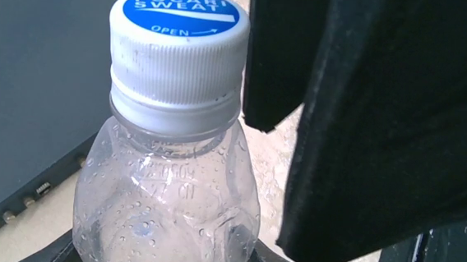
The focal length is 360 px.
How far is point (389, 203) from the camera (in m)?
0.063
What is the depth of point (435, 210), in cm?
6.4
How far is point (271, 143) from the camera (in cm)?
41.8
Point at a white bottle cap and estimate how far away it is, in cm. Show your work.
Position in the image: (179, 28)
Opposite edges: (113, 63), (244, 63)
Size in the image = 244 − 113 = 131 px
Actual size ≈ 2.7 cm
Depth = focal length × actual size ÷ size in the image = 360 × 2.7 ÷ 131 = 7.4 cm
